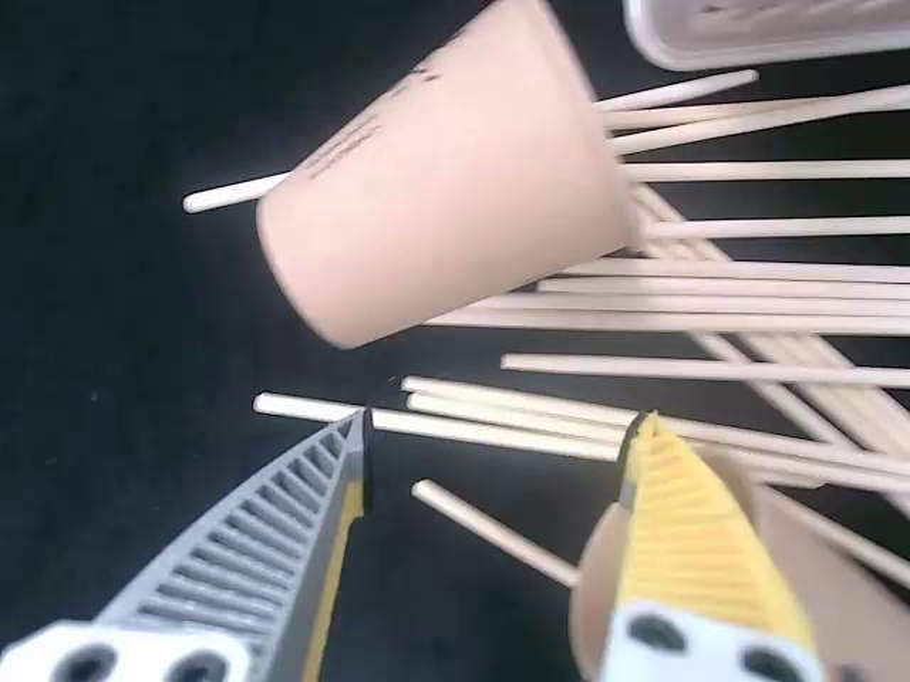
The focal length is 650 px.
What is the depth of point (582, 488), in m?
0.221
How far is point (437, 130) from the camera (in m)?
0.155
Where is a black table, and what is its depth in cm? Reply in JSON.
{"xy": [128, 355], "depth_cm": 22.5}
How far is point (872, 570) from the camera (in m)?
0.219
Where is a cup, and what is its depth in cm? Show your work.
Position in the image: (441, 185)
Edge pixels: (264, 249), (596, 108)
Size in pixels = sqrt((596 - 264)**2 + (249 - 108)**2) = 361 px
Actual size ~ 9.2 cm
Distance from the camera = focal length * actual size / size in pixels = 650 * 9.2 / 361 = 16.6 cm
